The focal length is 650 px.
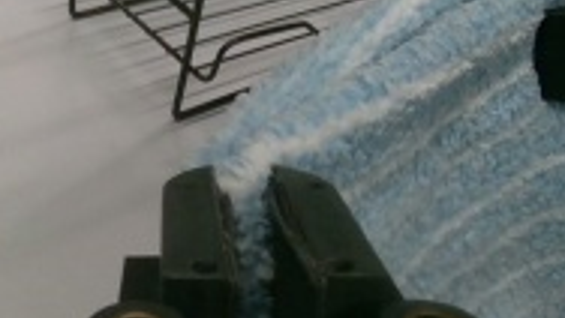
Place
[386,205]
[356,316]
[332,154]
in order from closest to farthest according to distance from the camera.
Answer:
[356,316] → [332,154] → [386,205]

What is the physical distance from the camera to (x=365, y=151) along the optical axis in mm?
127

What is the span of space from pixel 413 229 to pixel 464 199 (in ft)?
0.072

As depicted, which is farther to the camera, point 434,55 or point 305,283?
point 434,55

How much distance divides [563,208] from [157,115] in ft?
0.710

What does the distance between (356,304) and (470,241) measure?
10.0 cm

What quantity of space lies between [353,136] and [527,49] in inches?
2.82

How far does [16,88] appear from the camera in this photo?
1.074 ft

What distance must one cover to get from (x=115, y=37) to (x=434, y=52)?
27.8cm

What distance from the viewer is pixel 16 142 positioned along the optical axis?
11.82 inches

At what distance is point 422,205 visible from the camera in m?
0.151

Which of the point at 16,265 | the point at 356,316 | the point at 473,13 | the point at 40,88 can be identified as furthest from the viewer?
the point at 40,88

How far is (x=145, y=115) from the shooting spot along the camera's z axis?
34.4 cm

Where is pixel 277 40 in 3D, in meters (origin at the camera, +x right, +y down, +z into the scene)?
(-0.005, -0.078, 0.439)

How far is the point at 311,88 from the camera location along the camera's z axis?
0.129 meters

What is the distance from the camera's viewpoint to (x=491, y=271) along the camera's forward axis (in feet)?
0.574

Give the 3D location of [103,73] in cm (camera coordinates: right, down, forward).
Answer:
(-10.1, -4.8, 35.8)

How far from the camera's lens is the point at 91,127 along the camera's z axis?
32.3 cm

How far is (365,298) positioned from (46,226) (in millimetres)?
224

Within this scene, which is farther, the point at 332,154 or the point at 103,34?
the point at 103,34

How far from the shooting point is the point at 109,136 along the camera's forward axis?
32.2cm

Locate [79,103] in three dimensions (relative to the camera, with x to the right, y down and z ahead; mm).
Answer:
(-107, -30, 334)
